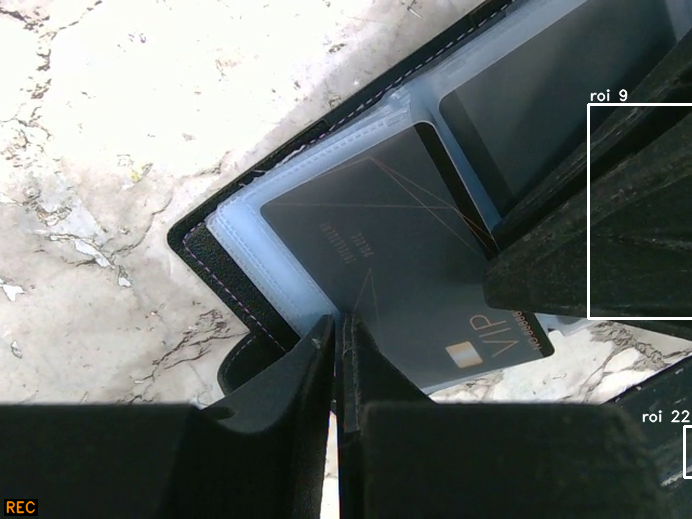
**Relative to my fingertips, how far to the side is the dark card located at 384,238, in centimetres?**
1.4 cm to the right

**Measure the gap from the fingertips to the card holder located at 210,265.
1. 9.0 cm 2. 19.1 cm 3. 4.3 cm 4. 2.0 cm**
3. 4.3 cm

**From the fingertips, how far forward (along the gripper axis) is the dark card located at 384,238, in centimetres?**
1.2 cm

